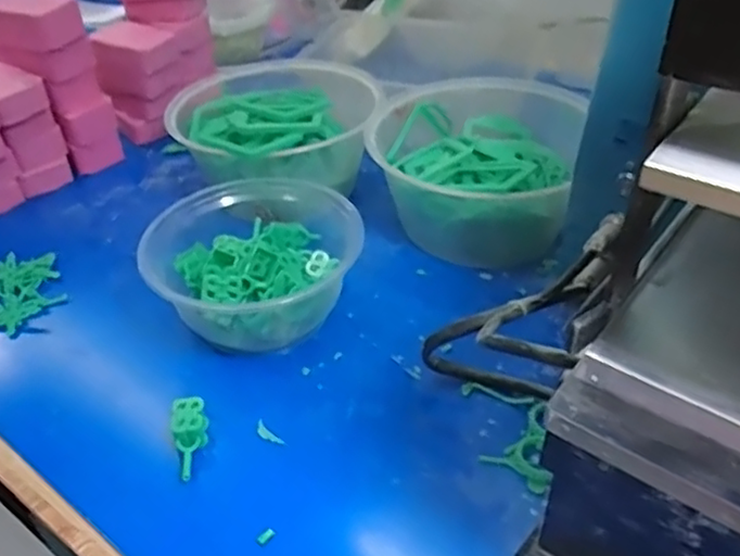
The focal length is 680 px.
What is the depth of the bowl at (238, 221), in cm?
45.0
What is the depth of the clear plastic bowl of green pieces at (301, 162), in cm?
55.3
